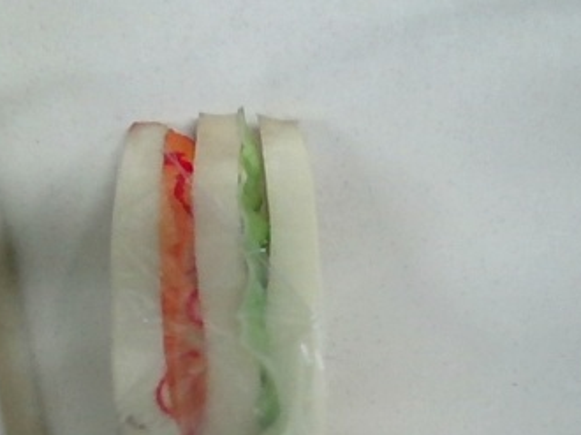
Need to know how much deeper pixel (x=189, y=11) is than pixel (x=300, y=404). 6.8 cm farther.
Which is closer to where the photo was taken from, pixel (x=483, y=277) or pixel (x=210, y=368)? Pixel (x=210, y=368) is in front.
Is pixel (x=368, y=34) at less than 9 cm from the camera? Return a boolean. False
Estimate the distance that separates pixel (x=300, y=404) and pixel (x=210, y=368). About 1.9 cm, straight-line.
What's the distance to pixel (x=95, y=294) from the camera position? Around 20.3 cm.
How far off is pixel (x=414, y=261) from whoever took this picture? I'd estimate 21.3 cm.
